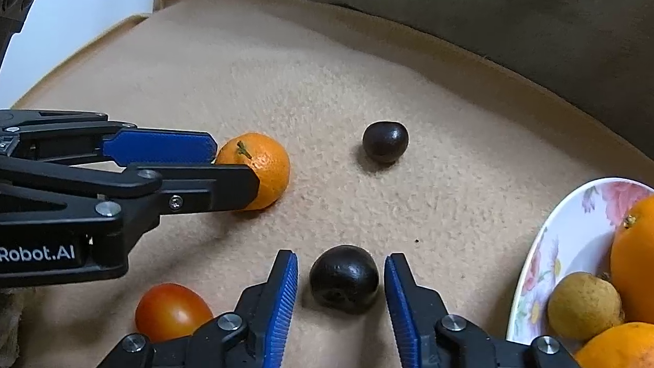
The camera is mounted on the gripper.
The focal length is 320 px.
What is the distance between the red tomato at <170, 311> and the floral plate at <575, 237>, measured point to point in meters?
0.172 meters
